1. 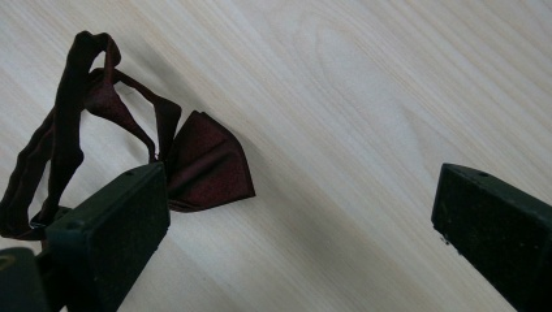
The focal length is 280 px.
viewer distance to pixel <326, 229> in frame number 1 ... 0.162 m
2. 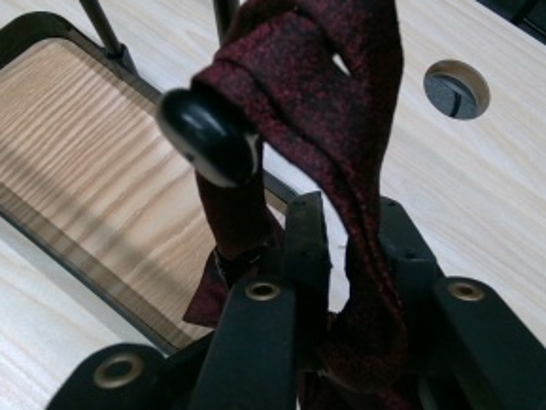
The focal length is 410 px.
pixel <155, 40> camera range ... 0.276 m
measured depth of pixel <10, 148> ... 0.236 m
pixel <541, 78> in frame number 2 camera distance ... 0.291 m
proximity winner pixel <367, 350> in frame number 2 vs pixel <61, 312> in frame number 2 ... pixel <367, 350> in frame number 2
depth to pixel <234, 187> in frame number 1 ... 0.154 m
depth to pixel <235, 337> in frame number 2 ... 0.062 m
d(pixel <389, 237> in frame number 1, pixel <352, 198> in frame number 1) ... 0.031 m
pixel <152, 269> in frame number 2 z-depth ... 0.219 m
